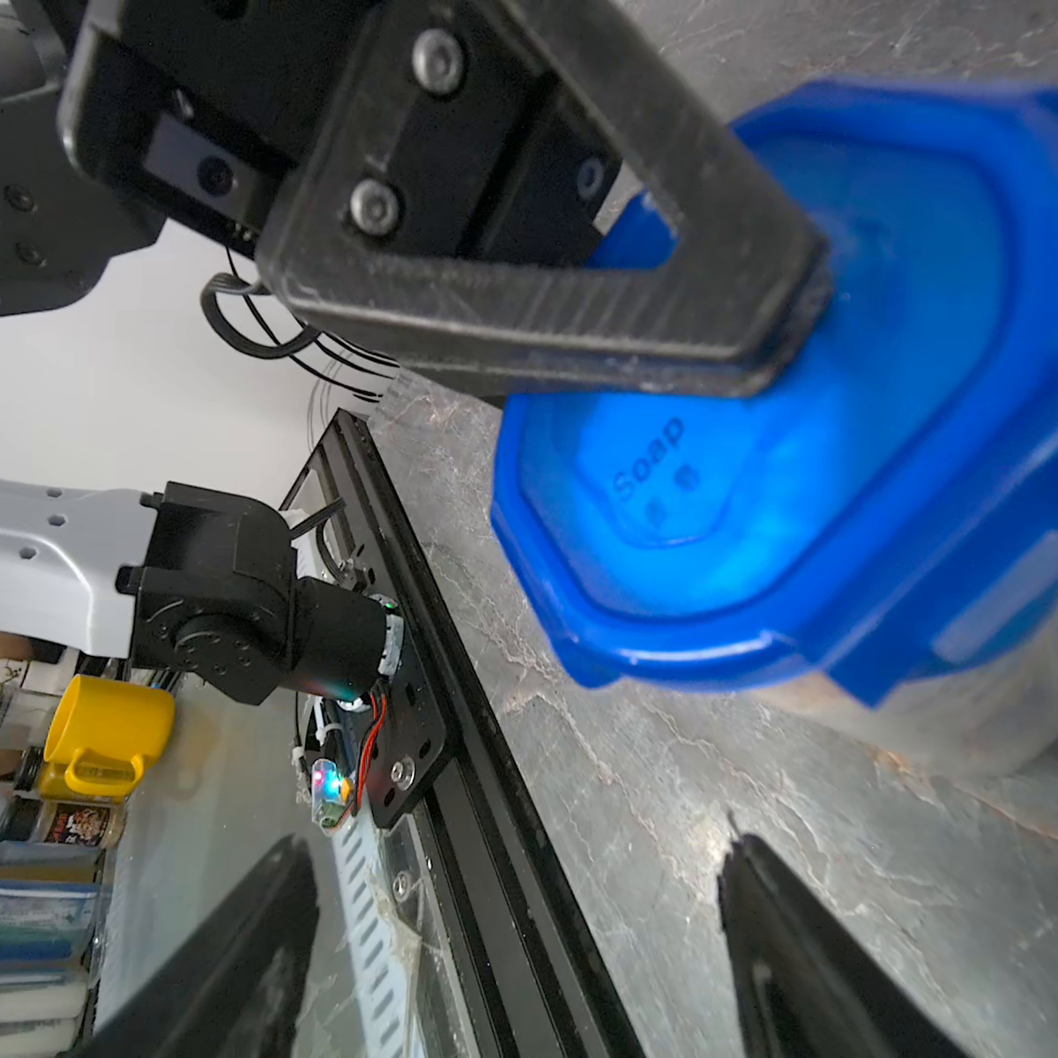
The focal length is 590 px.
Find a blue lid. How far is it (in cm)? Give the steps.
Pixel: (778, 534)
Endpoints: (812, 669), (827, 82)
Span in pixels = sqrt((827 - 812)**2 + (669 - 82)**2) = 587 px
Physical span ~ 7.5 cm
Depth = focal length * physical span / span in pixels = 590 * 7.5 / 587 = 7.5 cm
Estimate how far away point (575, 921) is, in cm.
23.3
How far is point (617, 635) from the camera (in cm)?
7.8
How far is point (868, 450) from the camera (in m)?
0.064
